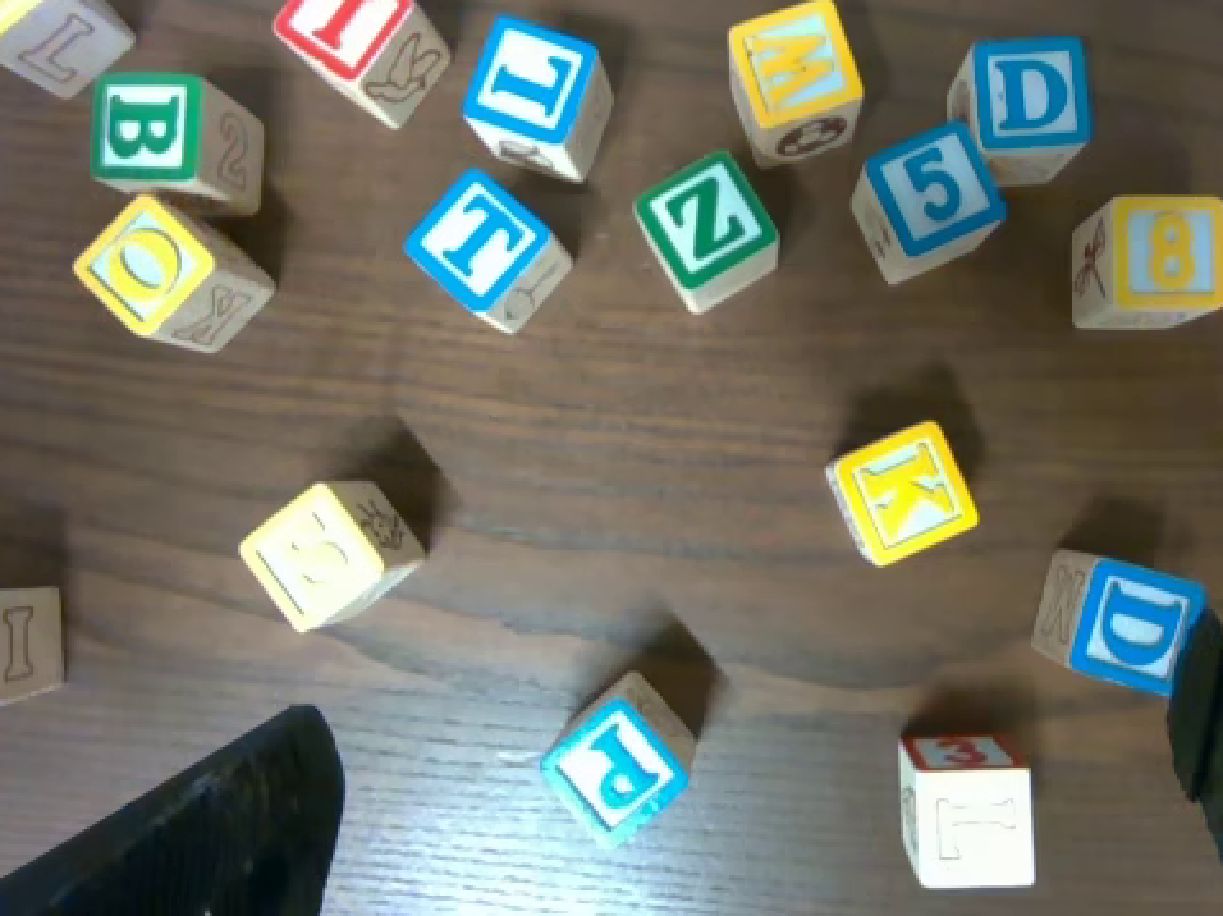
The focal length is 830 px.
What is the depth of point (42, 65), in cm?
24.2
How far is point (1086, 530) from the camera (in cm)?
24.8
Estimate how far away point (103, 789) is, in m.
0.248
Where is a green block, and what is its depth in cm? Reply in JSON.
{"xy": [149, 101], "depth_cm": 22.5}
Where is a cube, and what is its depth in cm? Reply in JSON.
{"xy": [930, 208], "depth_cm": 22.0}
